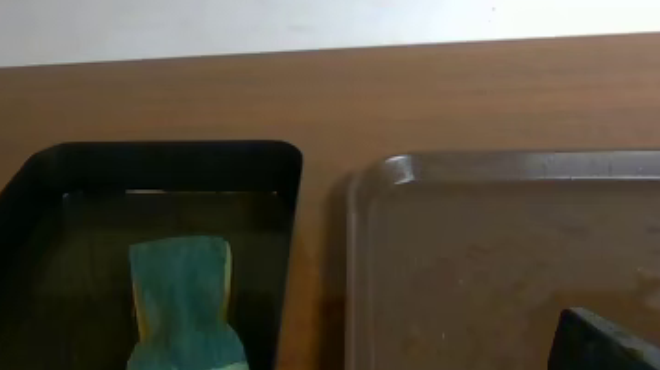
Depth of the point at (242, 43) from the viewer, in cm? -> 62.5
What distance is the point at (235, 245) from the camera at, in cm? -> 36.5
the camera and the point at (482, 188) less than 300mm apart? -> no
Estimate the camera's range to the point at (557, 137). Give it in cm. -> 46.1
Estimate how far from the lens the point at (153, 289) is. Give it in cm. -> 29.9
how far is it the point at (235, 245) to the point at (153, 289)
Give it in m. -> 0.074
